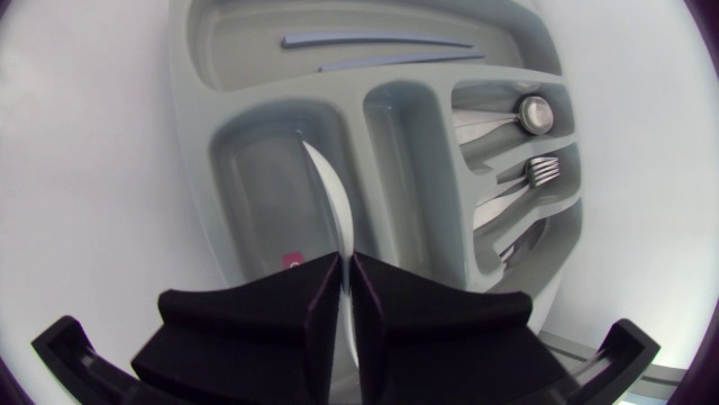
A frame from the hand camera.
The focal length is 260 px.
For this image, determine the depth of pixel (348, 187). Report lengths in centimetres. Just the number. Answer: 11.4
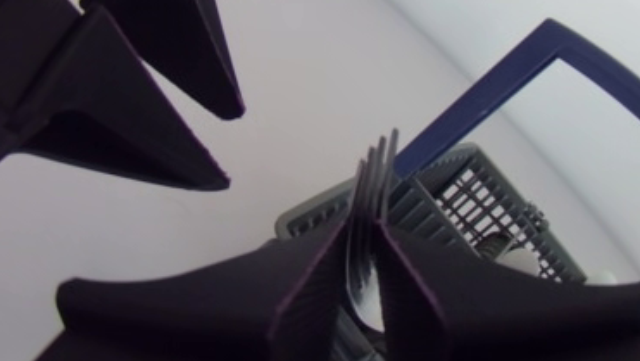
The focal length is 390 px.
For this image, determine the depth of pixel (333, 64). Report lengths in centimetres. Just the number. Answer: 44.2
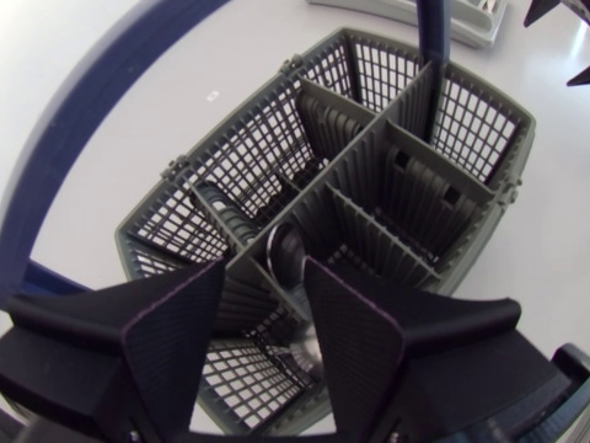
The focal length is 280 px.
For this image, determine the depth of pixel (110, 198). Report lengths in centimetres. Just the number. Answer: 33.5
